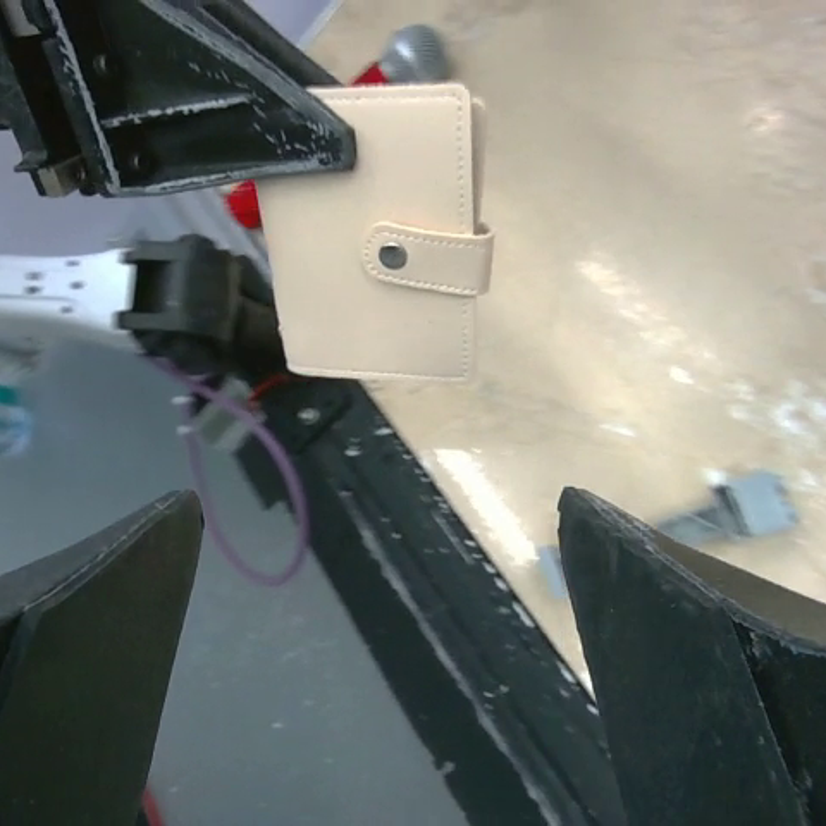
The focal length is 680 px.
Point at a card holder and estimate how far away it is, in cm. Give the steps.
Pixel: (381, 248)
Edge pixels: (370, 86), (381, 377)
Size in pixels = √((381 − 370)² + (377 − 86)²) = 291 px
Actual size ≈ 10.0 cm
Distance = focal length × actual size ÷ size in pixels = 680 × 10.0 ÷ 291 = 23.4 cm
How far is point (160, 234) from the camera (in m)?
0.708
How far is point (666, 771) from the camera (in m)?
0.092
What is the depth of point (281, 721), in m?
0.507
